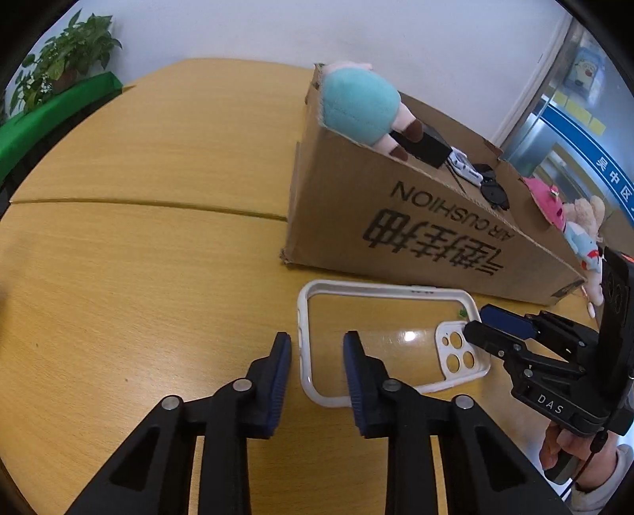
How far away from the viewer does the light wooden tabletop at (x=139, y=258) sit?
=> It's roughly 0.13 m from the lens.
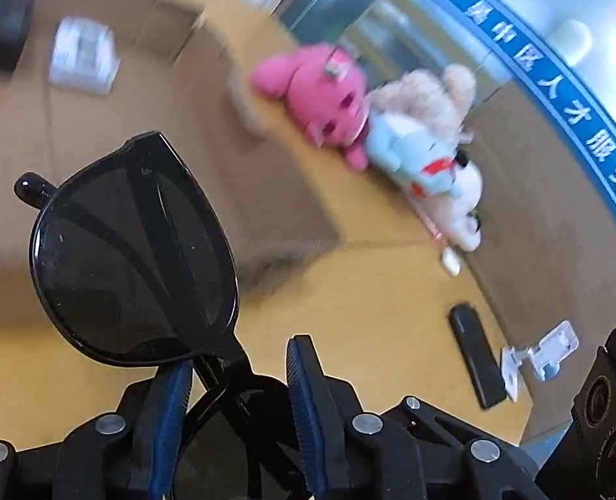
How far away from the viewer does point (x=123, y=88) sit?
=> It's roughly 0.35 m from the lens.
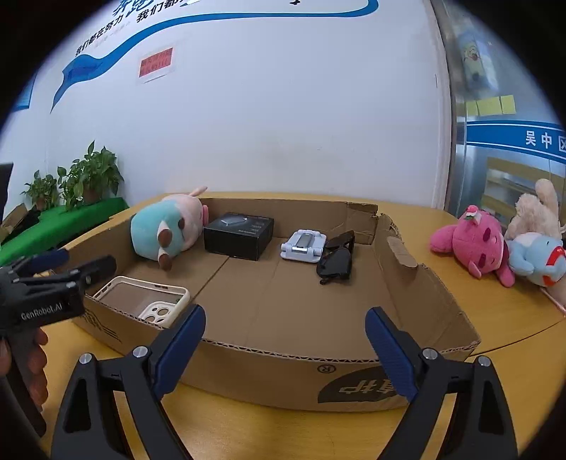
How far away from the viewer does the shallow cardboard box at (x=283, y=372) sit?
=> It's roughly 0.10 m from the lens.
